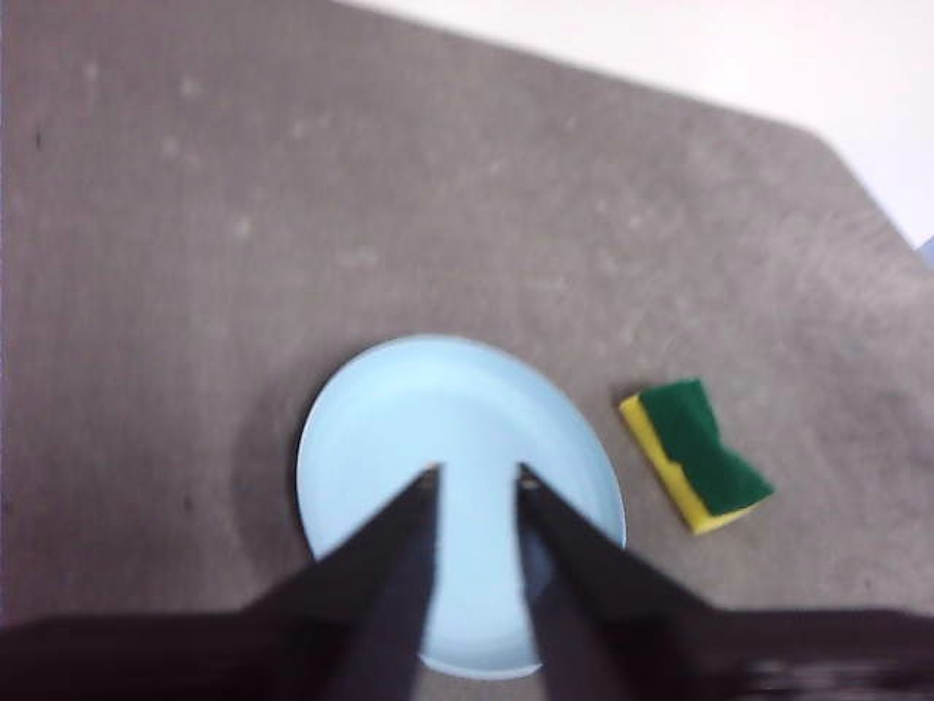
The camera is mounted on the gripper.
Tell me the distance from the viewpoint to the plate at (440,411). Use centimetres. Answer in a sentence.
The depth of the plate at (440,411) is 42.8 centimetres.
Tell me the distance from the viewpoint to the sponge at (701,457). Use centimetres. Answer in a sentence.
The depth of the sponge at (701,457) is 48.0 centimetres.
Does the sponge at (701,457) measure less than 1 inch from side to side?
no
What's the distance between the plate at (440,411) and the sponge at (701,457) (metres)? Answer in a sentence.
Going straight from the plate at (440,411) to the sponge at (701,457) covers 0.197 metres.
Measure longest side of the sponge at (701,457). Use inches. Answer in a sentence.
Lengthwise, the sponge at (701,457) comes in at around 4.2 inches.
